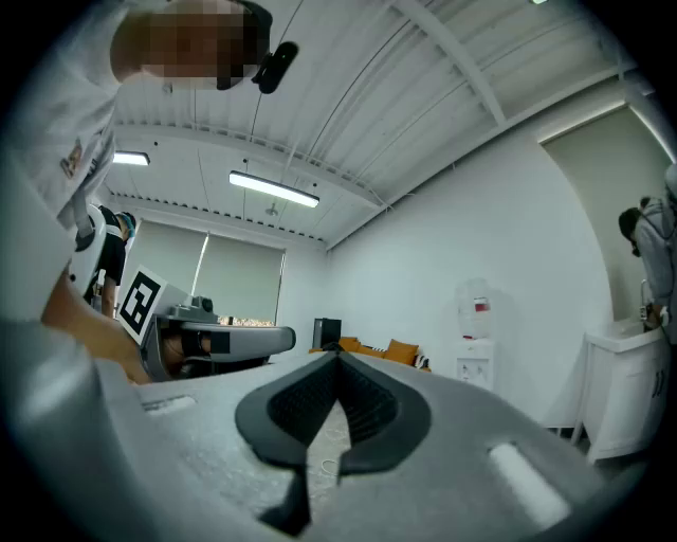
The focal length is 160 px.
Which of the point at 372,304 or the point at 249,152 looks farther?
the point at 372,304

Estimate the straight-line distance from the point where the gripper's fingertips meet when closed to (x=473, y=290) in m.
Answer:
1.402

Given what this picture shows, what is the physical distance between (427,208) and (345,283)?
6.518ft

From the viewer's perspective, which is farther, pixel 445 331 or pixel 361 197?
pixel 361 197

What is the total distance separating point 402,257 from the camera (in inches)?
81.99

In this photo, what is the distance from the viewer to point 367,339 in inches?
91.84

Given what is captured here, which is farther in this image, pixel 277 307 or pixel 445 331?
pixel 277 307

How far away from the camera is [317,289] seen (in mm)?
3737

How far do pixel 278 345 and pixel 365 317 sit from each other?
2.476 m

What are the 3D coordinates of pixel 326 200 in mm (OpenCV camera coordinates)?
(-244, -1211, 2587)

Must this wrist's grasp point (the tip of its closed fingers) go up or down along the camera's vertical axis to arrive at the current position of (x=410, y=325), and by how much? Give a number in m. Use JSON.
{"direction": "down", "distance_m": 0.595}

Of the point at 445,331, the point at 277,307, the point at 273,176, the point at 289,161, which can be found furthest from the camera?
the point at 277,307

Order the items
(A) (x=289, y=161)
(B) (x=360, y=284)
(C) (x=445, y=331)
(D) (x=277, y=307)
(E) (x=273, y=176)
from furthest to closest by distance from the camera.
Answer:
1. (D) (x=277, y=307)
2. (B) (x=360, y=284)
3. (E) (x=273, y=176)
4. (A) (x=289, y=161)
5. (C) (x=445, y=331)

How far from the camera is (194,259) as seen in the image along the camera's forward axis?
258.1 cm

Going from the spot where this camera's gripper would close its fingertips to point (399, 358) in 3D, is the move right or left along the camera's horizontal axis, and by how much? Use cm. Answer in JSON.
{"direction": "right", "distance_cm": 66.5}

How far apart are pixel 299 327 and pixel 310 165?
303.5 centimetres

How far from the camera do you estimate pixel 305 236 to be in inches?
146.83

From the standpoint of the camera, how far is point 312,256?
3892mm

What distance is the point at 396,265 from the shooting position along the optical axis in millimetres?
2162

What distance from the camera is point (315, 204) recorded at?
2.124 meters

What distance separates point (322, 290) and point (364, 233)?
1695 mm

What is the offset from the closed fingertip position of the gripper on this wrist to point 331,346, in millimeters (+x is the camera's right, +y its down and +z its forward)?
(-118, 991, 1975)

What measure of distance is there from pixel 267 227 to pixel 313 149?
212.7 cm

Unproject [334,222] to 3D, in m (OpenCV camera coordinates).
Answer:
(-0.120, -1.002, 3.208)

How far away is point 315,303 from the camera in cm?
362.1

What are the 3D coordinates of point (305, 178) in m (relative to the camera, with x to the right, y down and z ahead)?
(-0.521, -1.366, 2.119)

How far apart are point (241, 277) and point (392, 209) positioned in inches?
125.46
